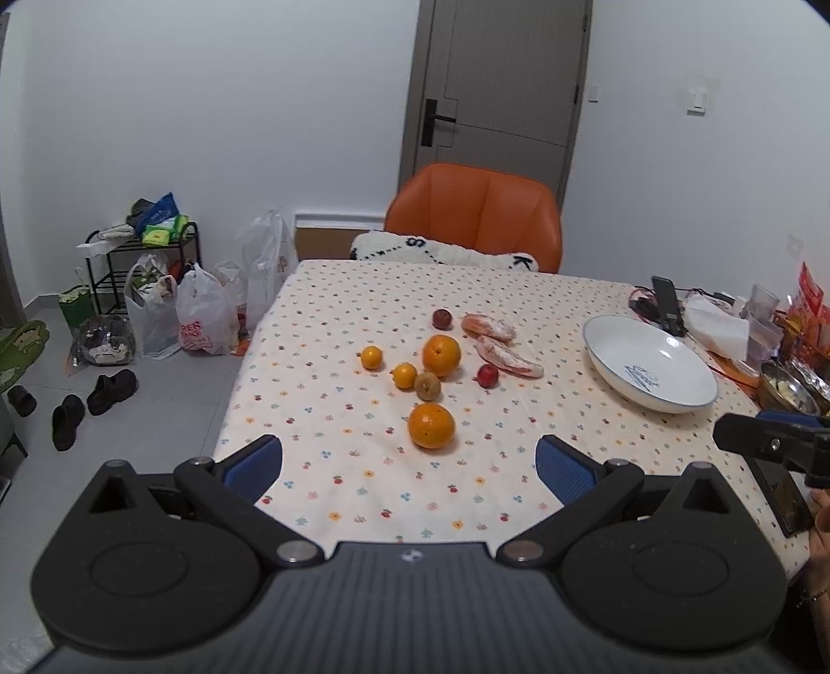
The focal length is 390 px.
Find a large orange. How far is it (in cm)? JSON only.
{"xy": [442, 352], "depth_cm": 39.2}
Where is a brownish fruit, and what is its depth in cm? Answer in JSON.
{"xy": [428, 387], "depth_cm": 36.6}
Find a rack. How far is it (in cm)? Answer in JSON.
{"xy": [116, 277], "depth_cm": 170.2}
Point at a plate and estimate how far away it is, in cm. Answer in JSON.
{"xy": [647, 363], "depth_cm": 47.4}
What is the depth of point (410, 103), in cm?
153.8
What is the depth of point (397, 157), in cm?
168.5
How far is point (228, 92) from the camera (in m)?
1.368
